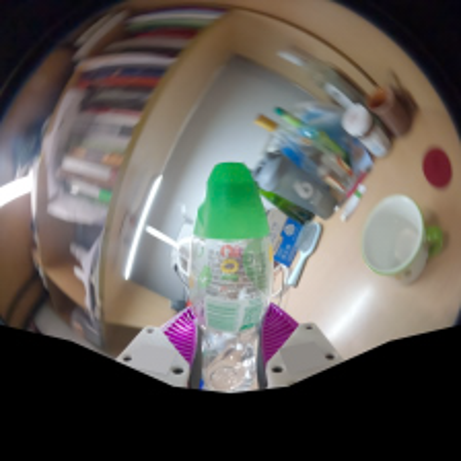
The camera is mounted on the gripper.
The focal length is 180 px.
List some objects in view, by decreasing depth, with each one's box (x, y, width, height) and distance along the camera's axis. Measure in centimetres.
light blue brush: [286, 222, 35, 64]; 42.4 cm
green pen: [274, 107, 74, 56]; 36.2 cm
book: [66, 177, 47, 27]; 33.2 cm
book: [70, 146, 53, 21]; 29.6 cm
book: [68, 134, 62, 20]; 28.9 cm

